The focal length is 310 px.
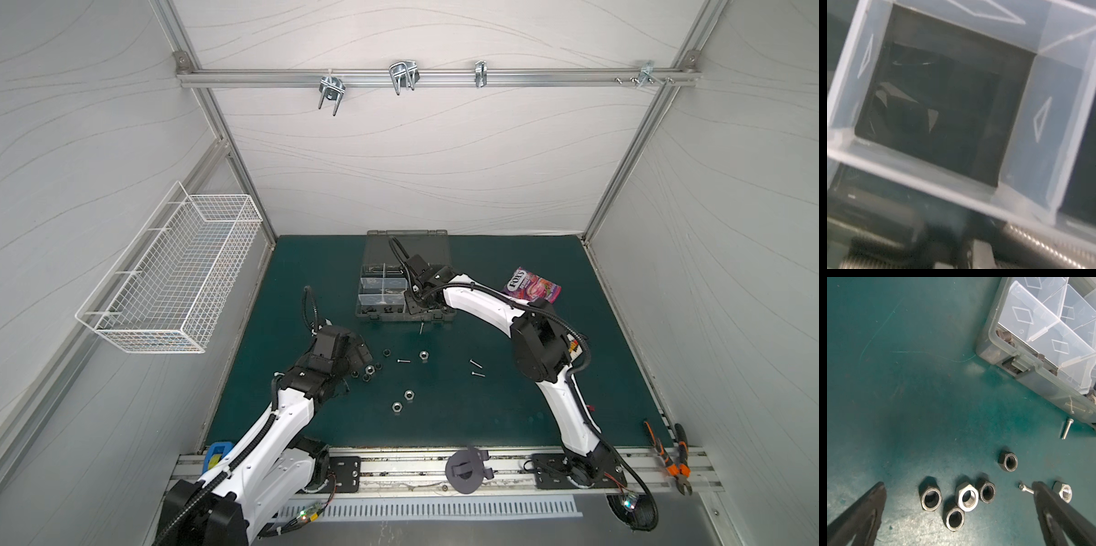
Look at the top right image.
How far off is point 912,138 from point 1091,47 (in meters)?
0.08

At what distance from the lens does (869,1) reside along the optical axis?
0.308 ft

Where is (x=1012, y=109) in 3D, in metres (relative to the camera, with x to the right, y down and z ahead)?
(0.022, -0.011, 0.154)

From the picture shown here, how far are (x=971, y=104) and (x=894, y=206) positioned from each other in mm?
57

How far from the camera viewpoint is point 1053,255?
0.14 m

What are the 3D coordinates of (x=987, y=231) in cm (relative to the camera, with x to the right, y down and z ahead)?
(1.0, 4.1, 15.3)

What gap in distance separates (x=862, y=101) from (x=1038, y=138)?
0.244ft

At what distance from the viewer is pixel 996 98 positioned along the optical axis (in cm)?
15.2

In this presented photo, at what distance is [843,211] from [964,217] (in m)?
0.06

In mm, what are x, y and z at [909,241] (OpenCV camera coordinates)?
(-25, 46, 146)

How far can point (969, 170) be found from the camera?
15.1cm

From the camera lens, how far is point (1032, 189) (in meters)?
0.12

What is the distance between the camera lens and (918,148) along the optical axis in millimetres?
146

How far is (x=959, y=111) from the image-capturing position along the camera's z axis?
0.15 metres

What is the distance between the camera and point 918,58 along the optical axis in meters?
0.14

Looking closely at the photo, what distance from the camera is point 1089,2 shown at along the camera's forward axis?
0.12 metres

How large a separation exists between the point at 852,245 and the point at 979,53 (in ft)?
0.34

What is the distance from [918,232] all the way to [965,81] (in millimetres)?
69
